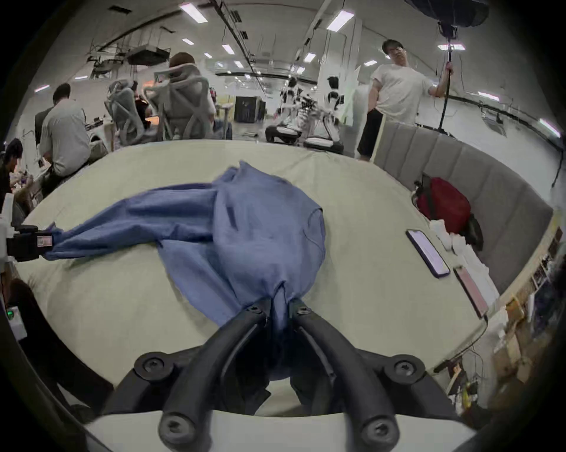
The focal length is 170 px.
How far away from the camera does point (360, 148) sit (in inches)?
52.16

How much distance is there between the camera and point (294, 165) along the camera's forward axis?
25.02 inches

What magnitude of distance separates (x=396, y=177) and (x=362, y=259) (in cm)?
80.1

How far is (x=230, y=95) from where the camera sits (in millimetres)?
5025

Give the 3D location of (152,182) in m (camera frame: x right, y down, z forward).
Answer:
(-0.395, -0.134, 0.398)

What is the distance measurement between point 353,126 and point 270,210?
3.44m

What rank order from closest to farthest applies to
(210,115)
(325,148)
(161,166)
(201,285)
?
1. (201,285)
2. (161,166)
3. (210,115)
4. (325,148)

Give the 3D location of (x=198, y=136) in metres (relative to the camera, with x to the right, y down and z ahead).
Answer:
(-0.643, -0.684, 1.060)

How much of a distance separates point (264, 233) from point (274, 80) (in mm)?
7385

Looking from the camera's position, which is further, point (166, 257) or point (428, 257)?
point (428, 257)

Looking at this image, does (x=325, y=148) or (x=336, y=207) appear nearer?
(x=336, y=207)

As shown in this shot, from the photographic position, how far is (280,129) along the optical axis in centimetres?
320.8

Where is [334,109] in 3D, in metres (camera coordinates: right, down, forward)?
(0.854, -1.943, 2.250)

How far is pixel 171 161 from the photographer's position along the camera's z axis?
546mm

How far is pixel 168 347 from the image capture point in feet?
0.40

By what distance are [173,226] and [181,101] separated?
1.07 metres

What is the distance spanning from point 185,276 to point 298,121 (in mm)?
4094

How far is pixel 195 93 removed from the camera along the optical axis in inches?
29.15

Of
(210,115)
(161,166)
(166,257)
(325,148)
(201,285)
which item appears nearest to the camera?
(201,285)

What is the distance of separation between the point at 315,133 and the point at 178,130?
305.7cm

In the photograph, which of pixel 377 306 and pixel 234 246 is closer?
pixel 234 246

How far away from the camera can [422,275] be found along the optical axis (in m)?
0.26

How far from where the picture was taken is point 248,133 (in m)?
4.00
